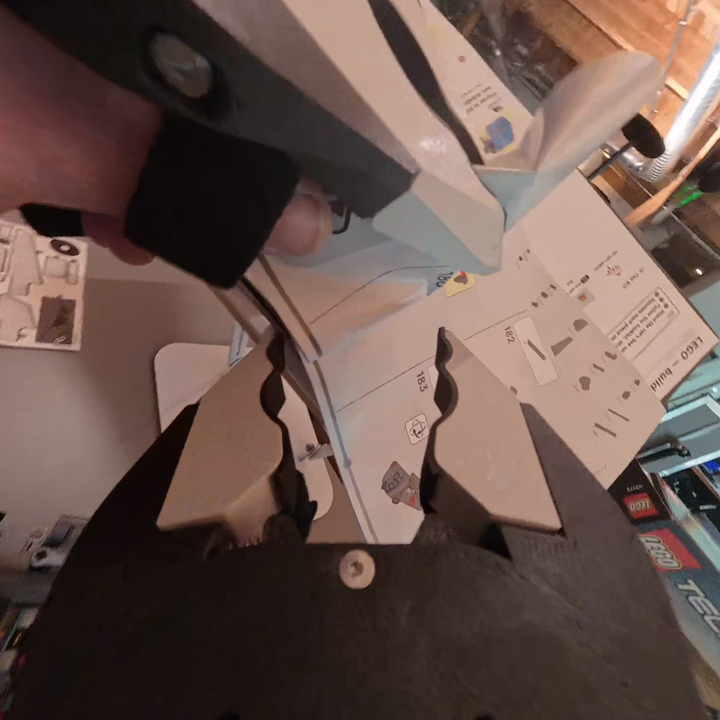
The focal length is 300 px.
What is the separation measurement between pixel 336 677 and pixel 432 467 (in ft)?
0.136

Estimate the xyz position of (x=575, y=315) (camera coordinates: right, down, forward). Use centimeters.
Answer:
(17.3, -3.5, 24.2)

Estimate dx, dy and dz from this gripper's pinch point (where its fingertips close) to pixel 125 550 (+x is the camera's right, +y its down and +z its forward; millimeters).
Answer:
(-43, 49, -98)

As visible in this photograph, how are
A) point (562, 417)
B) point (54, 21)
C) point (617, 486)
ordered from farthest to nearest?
point (617, 486), point (562, 417), point (54, 21)

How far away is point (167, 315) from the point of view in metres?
0.361

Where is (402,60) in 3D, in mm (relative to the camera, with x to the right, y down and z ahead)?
(10, -72, 72)

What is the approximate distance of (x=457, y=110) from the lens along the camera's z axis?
8.1cm

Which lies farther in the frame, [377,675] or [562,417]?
[562,417]

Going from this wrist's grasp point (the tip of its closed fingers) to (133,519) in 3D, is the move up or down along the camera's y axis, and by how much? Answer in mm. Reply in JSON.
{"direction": "down", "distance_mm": 46}

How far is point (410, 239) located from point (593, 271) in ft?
0.849

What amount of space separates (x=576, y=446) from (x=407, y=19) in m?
0.263

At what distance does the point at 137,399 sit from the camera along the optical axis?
291 mm

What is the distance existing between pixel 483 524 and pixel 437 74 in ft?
0.350

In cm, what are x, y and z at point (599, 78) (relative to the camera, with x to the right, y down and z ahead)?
(6.6, -7.7, 8.3)

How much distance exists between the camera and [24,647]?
156 millimetres

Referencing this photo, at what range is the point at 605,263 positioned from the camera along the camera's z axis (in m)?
0.253

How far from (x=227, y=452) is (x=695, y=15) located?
5913mm

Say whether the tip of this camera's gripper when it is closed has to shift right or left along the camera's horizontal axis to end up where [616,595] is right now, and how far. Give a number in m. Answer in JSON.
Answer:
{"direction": "right", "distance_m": 0.042}

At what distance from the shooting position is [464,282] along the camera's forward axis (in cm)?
21.0

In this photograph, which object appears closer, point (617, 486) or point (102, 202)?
point (102, 202)

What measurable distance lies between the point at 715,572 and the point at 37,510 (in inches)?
21.06

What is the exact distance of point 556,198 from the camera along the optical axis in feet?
0.846

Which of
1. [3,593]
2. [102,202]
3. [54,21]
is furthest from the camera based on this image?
[3,593]

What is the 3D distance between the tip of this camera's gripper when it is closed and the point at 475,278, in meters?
0.111

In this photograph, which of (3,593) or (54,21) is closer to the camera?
(54,21)

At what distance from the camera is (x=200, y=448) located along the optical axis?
7.5 cm

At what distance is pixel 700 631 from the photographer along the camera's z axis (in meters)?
0.272
